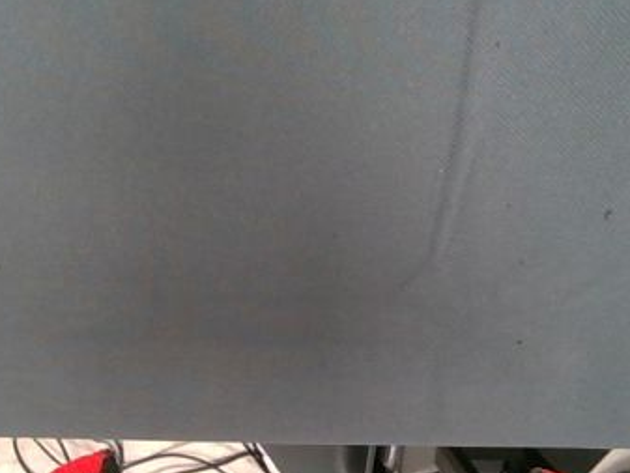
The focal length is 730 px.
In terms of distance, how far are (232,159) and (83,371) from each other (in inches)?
3.25

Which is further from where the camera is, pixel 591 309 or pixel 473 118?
pixel 591 309

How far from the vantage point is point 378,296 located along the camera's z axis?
221 millimetres

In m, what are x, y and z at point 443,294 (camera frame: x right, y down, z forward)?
(0.039, 0.018, 0.223)

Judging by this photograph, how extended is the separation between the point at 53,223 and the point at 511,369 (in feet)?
0.487

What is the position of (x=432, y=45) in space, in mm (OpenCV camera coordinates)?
(30, -48, 195)

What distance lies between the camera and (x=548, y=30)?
0.196 meters

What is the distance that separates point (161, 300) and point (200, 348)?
2.0 cm

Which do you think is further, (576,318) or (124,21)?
(576,318)

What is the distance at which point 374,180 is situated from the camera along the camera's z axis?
0.207 metres

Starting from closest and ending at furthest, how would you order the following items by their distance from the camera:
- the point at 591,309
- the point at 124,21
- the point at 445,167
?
the point at 124,21, the point at 445,167, the point at 591,309

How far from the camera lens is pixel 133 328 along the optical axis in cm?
21.7

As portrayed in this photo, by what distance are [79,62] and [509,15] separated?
0.110m

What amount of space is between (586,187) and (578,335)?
0.049 meters

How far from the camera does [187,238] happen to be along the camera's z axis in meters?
0.208

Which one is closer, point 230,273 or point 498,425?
point 230,273

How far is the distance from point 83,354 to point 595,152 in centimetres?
16.1

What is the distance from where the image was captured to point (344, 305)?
221mm

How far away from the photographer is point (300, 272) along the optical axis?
21.5 centimetres

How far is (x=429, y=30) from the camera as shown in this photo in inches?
7.60

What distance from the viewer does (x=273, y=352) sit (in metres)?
0.225

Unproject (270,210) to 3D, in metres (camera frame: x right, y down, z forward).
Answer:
(-0.013, -0.007, 0.208)

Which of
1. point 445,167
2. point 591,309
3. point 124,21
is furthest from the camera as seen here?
point 591,309
